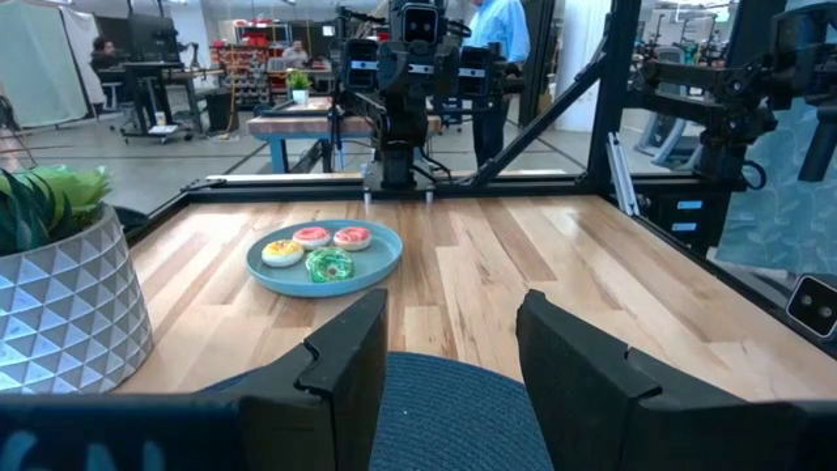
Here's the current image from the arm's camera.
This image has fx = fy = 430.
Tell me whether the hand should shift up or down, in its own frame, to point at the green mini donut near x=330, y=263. Down
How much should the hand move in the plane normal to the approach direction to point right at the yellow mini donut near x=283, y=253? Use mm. 182 mm left, 138 mm down
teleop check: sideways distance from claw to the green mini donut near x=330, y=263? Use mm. 118 mm left
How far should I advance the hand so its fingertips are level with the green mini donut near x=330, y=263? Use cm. About 35.8 cm
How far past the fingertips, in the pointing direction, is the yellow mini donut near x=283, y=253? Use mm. About 387 mm
